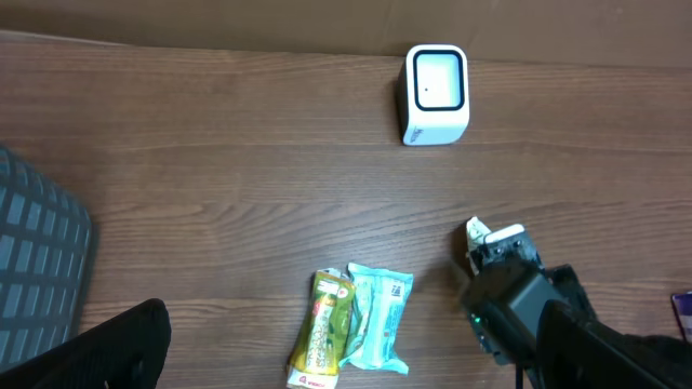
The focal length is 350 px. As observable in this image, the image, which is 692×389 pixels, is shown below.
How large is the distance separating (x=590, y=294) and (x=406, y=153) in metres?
0.332

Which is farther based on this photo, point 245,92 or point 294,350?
point 245,92

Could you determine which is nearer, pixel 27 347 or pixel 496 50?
pixel 27 347

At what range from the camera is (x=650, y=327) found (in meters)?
0.492

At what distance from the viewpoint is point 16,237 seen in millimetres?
289

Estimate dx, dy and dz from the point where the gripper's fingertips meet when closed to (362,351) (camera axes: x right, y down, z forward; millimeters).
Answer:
(18, 148, 313)

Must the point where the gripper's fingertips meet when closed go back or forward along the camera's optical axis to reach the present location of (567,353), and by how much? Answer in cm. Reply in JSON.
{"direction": "back", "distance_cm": 2.2}

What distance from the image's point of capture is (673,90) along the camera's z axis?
0.633m

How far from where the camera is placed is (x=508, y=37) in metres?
0.559

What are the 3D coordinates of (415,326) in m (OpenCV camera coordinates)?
(0.089, 0.170, 0.456)

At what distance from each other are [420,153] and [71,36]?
0.558 m

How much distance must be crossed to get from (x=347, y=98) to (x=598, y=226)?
0.432 metres

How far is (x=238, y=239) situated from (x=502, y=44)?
515mm

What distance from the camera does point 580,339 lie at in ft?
0.227

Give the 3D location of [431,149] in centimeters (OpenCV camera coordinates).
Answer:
(12.9, -7.1, 53.9)

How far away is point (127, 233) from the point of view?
0.450 metres

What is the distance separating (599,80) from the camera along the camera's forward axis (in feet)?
2.035

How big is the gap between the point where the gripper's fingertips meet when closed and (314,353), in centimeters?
33.3

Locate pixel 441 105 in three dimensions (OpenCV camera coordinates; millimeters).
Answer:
(130, -126, 486)

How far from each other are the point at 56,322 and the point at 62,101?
1.045ft

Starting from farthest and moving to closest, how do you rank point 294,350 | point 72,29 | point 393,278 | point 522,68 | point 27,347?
point 522,68, point 72,29, point 393,278, point 294,350, point 27,347

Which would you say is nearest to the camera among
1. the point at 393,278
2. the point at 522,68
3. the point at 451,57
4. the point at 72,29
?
the point at 393,278

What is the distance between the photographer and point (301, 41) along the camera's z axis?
55.6 centimetres

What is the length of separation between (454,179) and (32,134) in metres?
0.596

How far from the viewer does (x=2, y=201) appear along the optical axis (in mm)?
272

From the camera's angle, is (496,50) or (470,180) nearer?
(470,180)

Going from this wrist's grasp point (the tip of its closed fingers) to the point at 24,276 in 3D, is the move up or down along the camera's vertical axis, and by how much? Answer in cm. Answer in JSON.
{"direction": "down", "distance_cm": 3.5}
